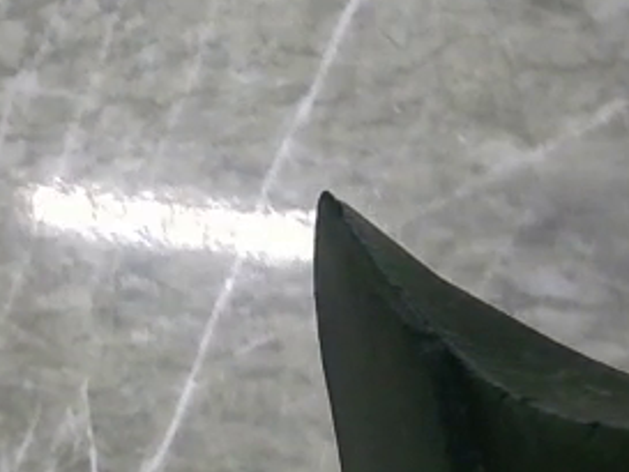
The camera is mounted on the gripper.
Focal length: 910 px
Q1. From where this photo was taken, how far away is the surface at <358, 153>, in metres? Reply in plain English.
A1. The surface at <358, 153> is at a depth of 0.296 metres.

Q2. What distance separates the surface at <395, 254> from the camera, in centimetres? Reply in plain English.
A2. The camera sees the surface at <395, 254> at a depth of 11.8 centimetres.

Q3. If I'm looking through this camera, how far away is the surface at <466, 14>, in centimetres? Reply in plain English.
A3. The surface at <466, 14> is at a depth of 27.6 centimetres.

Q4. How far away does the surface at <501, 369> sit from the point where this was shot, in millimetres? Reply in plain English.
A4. Relative to the camera, the surface at <501, 369> sits at a depth of 84 millimetres.

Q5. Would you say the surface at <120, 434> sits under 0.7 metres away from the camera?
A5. Yes

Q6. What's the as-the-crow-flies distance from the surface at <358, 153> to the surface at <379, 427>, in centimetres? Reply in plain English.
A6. The straight-line distance between the surface at <358, 153> and the surface at <379, 427> is 19.7 centimetres.

